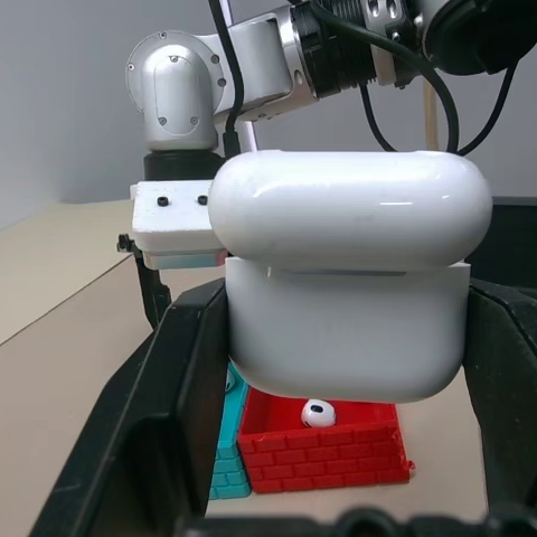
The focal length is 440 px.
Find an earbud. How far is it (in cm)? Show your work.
Position in the image: (319, 413)
Edges: (302, 413), (335, 413)
Apparent span = 335 − 302 = 33 px
True span ≈ 1.7 cm
Depth = focal length × true span ÷ apparent span = 440 × 1.7 ÷ 33 = 22.7 cm
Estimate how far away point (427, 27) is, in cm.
23.8
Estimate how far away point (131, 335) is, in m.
0.35
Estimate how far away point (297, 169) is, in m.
0.07
